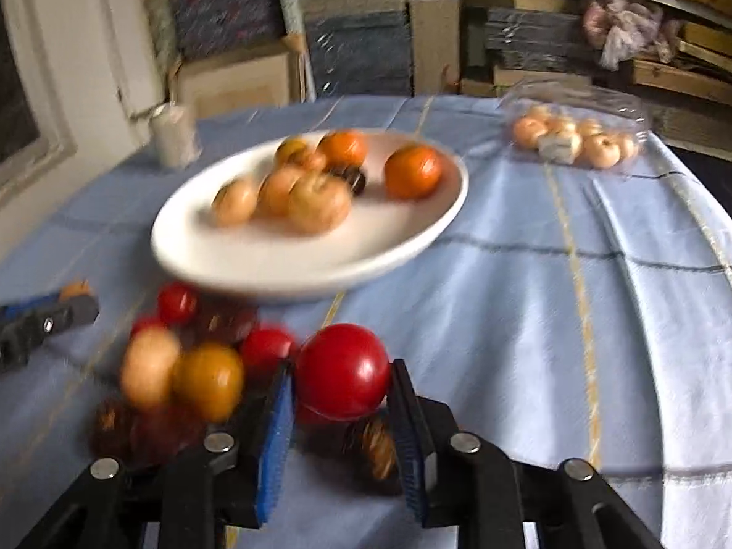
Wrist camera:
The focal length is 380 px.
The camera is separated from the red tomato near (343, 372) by 4.4 inches.
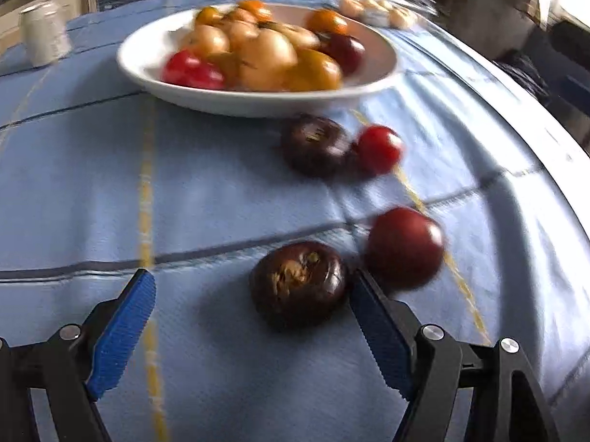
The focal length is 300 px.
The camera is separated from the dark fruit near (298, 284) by 4.3 inches.
